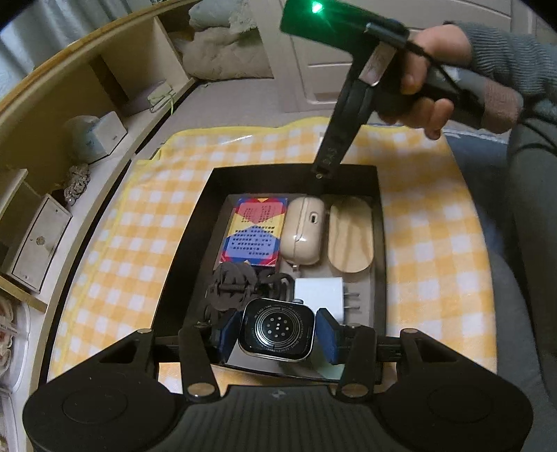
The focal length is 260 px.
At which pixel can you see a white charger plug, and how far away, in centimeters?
(321, 294), 21.6 centimeters

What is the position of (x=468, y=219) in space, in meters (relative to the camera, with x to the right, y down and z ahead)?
(0.197, -0.036, 0.214)

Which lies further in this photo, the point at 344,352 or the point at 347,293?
the point at 347,293

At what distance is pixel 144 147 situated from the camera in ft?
1.605

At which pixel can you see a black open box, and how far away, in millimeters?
[195,222], 245 millimeters

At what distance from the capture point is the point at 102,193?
1.342 feet

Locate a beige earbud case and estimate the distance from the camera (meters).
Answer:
(301, 231), 0.236 meters

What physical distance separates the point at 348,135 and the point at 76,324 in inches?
14.29

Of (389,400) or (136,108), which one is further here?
(136,108)

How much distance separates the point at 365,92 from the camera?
0.421ft

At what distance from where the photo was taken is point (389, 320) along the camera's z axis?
0.216 m

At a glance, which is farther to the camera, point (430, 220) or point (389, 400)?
point (430, 220)

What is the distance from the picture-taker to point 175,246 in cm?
30.6

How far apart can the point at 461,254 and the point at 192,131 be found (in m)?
0.419

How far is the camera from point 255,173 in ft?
0.884

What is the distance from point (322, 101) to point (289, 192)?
0.938 feet

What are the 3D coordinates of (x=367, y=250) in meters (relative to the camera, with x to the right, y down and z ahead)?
(0.084, -0.003, 0.233)

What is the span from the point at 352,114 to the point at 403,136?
0.763ft

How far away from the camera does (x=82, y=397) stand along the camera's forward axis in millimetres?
46

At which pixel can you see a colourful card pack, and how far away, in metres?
(253,231), 0.272 metres

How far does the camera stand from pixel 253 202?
29.6cm
